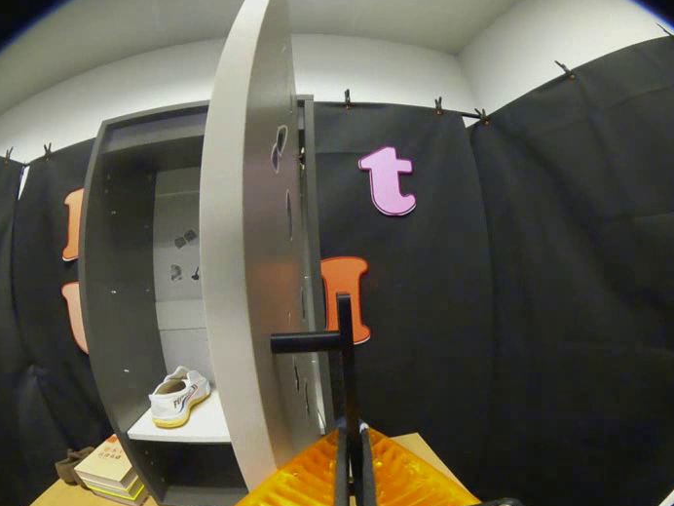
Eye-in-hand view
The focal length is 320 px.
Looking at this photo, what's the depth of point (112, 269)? The camera is 49.6 cm from point (112, 269).
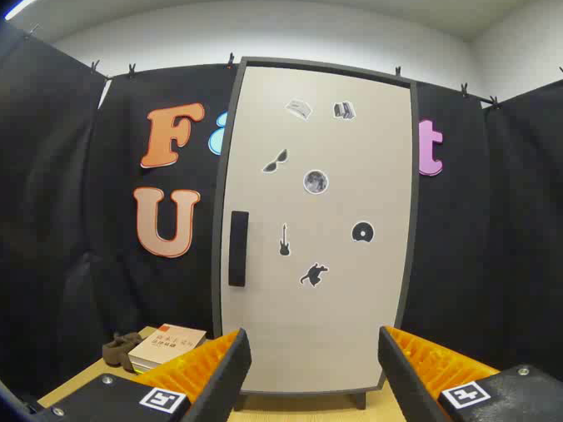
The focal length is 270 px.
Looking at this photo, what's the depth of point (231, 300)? The camera is 48.7 cm from point (231, 300).
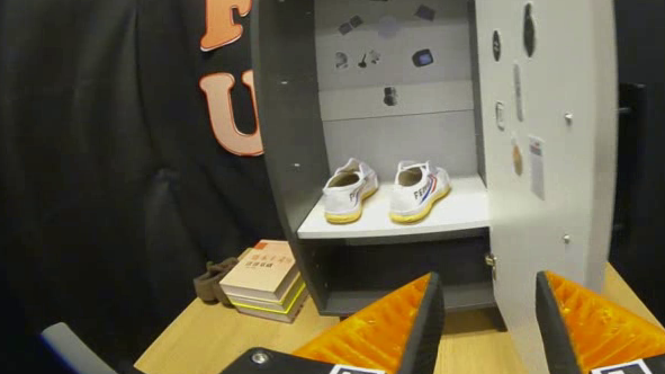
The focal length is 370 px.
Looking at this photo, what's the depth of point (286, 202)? The camera is 63.7 cm from point (286, 202).
